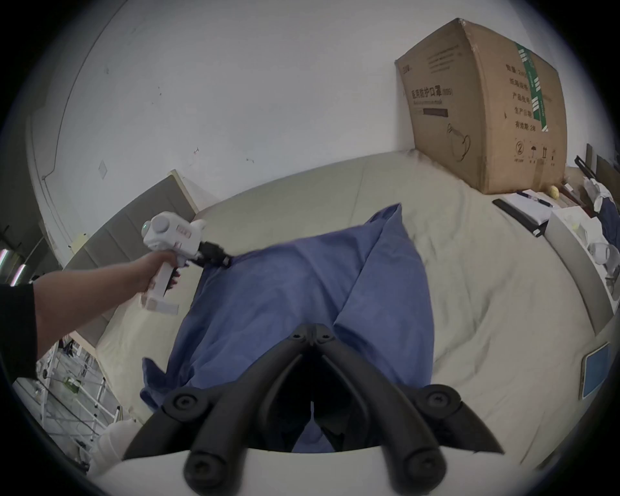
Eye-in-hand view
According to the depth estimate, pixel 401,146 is 81.4 cm from the camera.
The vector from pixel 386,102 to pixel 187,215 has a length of 141.8 cm.
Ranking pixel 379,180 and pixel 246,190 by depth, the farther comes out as pixel 246,190.
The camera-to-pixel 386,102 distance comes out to 67.8 cm.
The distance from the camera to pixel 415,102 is 57.2 cm.
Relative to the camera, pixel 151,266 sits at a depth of 25.8 cm.
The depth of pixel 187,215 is 110.8 cm.
